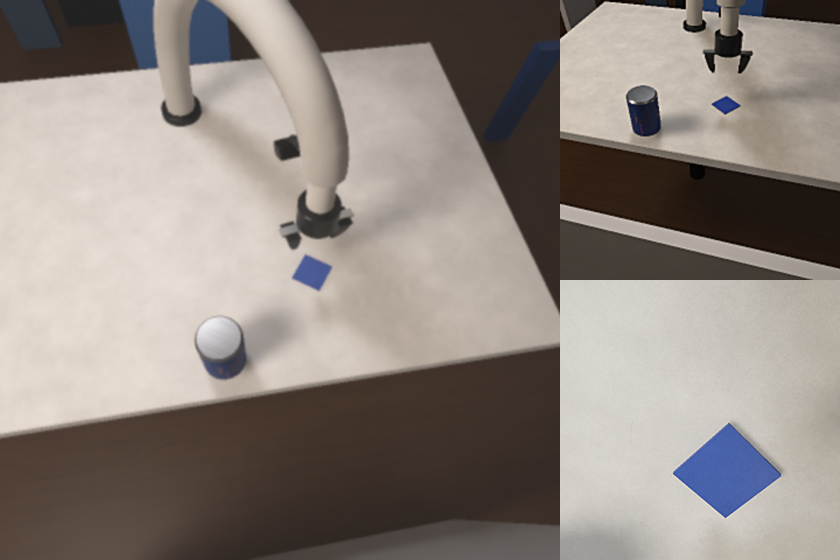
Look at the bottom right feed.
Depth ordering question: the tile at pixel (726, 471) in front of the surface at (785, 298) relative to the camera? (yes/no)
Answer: No
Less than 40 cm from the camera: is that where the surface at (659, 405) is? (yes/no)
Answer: Yes
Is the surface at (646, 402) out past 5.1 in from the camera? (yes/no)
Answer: Yes
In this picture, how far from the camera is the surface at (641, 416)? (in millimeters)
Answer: 212 mm
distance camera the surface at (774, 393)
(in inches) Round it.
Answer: 8 in
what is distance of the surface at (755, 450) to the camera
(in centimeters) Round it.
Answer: 21 cm
